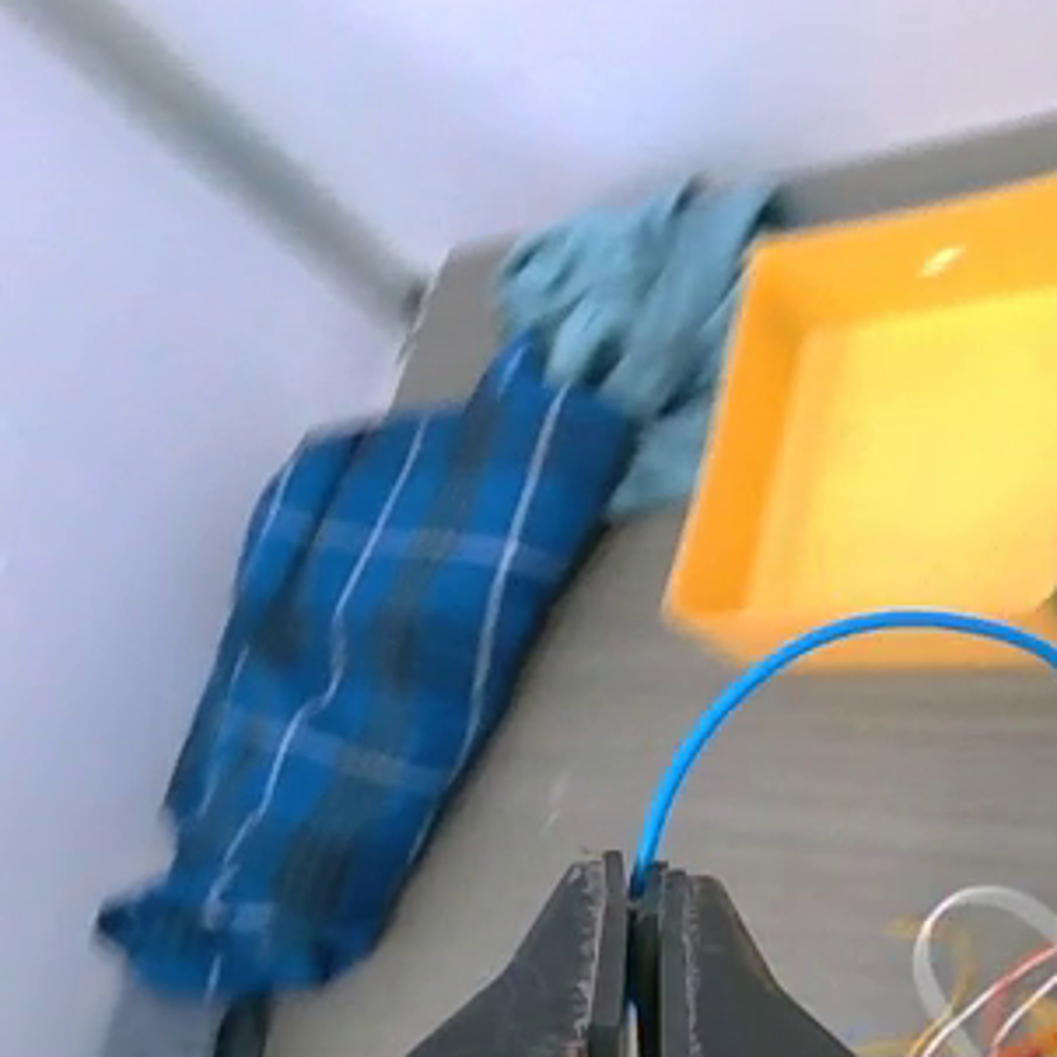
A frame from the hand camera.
From the lens, the blue cloth at pixel x=418, y=537 is about 72 cm away.
Relative to the camera, the yellow tray sits at a depth of 66 cm.
The span of the blue cloth at pixel x=418, y=537 along its longest direction is 38 cm.
Going straight from the yellow tray at pixel x=918, y=355 to the blue cloth at pixel x=418, y=537 covers 27 cm.
